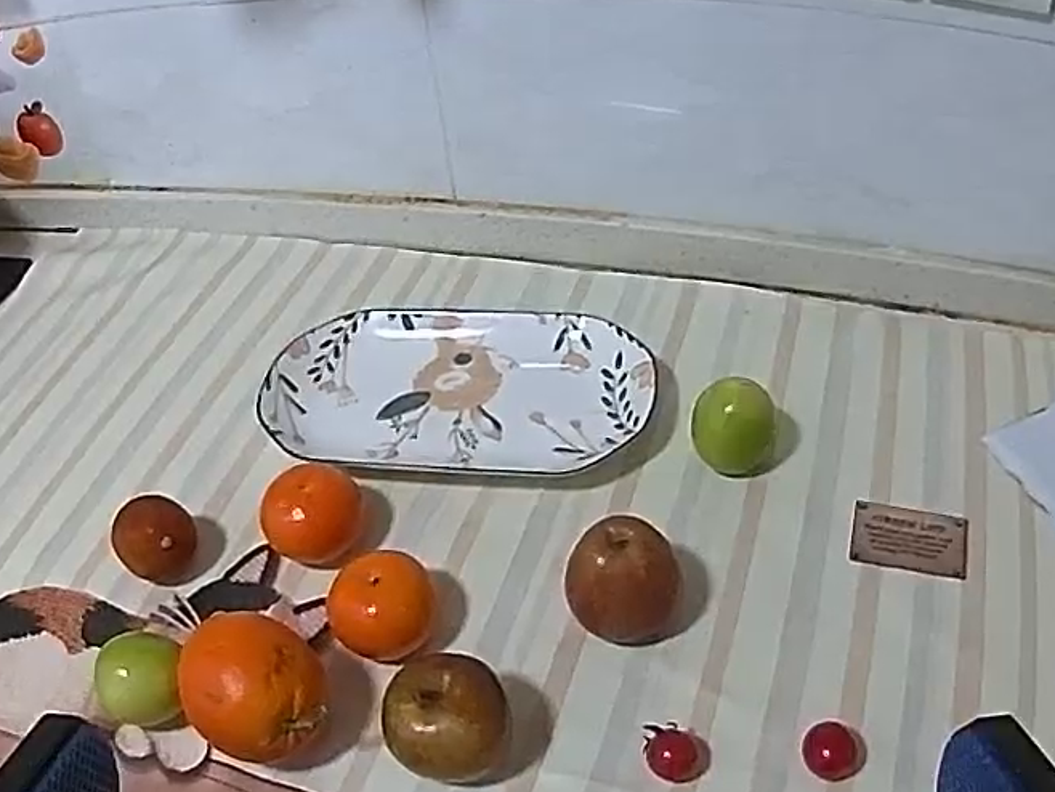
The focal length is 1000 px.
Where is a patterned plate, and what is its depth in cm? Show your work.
Location: (395, 388)
Opposite edges: (260, 387), (654, 397)
Size in the image = sqrt((654 - 260)**2 + (397 - 387)**2) = 394 px
True size ~ 27.8 cm
Depth = focal length * true size / size in the image = 1000 * 27.8 / 394 = 70.6 cm
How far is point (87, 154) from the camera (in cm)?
88.4
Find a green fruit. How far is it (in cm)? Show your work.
Location: (735, 411)
Opposite edges: (733, 377), (733, 476)
Size in the image = 476 - 377 = 99 px
True size ~ 6.1 cm
Depth = focal length * true size / size in the image = 1000 * 6.1 / 99 = 61.6 cm
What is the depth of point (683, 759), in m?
0.48
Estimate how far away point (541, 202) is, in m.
0.79
